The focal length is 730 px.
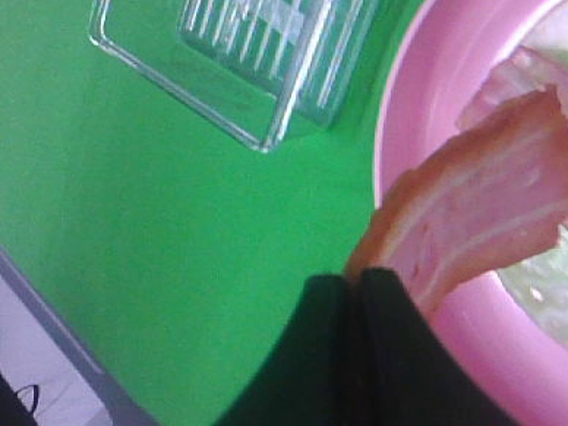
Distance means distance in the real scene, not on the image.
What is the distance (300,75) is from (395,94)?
4.0 centimetres

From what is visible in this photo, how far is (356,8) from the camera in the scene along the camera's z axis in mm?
321

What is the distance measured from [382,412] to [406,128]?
0.215m

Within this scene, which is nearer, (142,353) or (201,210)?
(201,210)

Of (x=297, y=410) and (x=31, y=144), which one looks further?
(x=31, y=144)

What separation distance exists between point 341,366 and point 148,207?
34.5cm

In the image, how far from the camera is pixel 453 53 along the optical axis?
279mm

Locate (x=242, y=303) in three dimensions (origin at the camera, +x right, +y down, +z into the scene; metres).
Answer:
(-0.021, 0.047, 0.390)

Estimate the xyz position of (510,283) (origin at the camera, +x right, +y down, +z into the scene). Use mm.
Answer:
(82, 25, 264)

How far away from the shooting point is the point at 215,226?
0.397 metres

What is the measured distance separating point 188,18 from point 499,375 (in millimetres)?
241

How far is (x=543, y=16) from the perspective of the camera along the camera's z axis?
9.82 inches

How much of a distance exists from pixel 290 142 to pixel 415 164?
0.081m

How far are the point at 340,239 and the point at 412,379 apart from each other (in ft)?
0.846

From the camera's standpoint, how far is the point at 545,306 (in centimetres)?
25.6

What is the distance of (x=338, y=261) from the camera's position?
0.346 metres

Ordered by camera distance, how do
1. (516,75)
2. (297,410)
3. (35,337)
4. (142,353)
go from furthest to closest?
(35,337) > (142,353) > (516,75) > (297,410)

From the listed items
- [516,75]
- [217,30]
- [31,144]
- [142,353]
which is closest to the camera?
[516,75]

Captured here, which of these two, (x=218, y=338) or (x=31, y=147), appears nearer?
(x=218, y=338)

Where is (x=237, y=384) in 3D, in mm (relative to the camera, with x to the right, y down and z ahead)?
(-23, 89, 400)

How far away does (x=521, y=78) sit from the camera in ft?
0.808

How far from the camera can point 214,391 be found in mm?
411

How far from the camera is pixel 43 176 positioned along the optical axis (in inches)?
19.74
